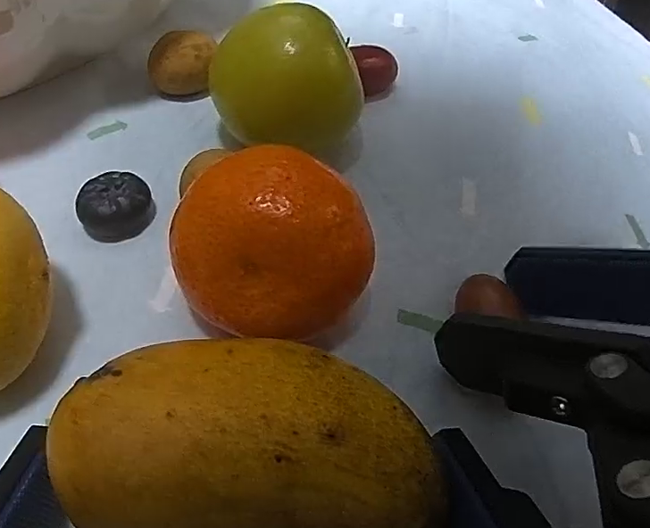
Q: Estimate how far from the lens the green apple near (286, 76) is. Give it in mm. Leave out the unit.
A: 141
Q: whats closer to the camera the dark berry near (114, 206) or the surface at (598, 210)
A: dark berry near (114, 206)
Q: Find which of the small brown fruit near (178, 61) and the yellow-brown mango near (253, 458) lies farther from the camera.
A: small brown fruit
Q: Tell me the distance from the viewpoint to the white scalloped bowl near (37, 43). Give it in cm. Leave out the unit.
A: 14.2
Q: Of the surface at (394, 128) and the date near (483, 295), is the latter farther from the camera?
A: nope
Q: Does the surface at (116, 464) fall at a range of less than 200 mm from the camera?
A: yep
